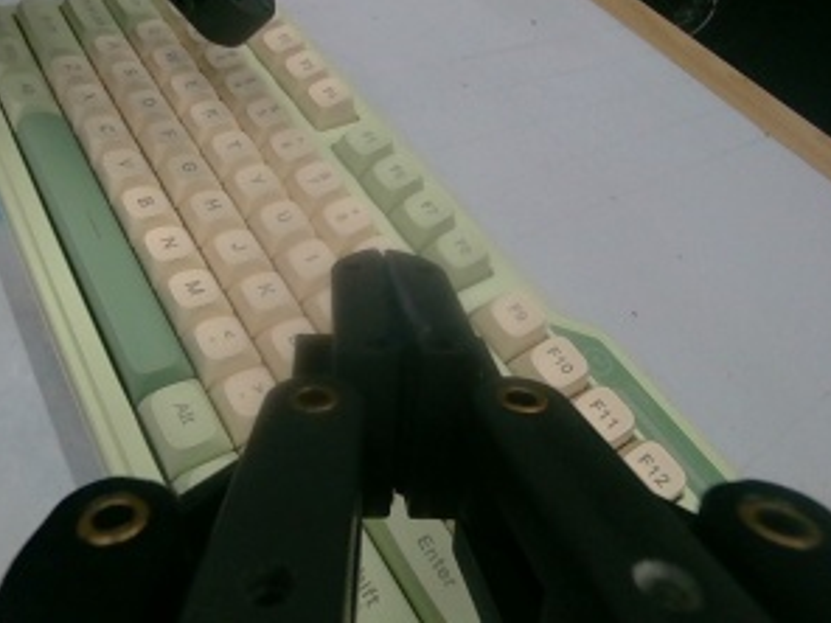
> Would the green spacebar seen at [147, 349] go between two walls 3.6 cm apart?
Yes
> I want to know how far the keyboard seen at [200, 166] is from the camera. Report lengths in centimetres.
21.1
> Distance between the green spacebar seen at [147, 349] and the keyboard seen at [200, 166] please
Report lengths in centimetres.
7.3
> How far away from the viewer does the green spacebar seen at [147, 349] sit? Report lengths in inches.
6.6
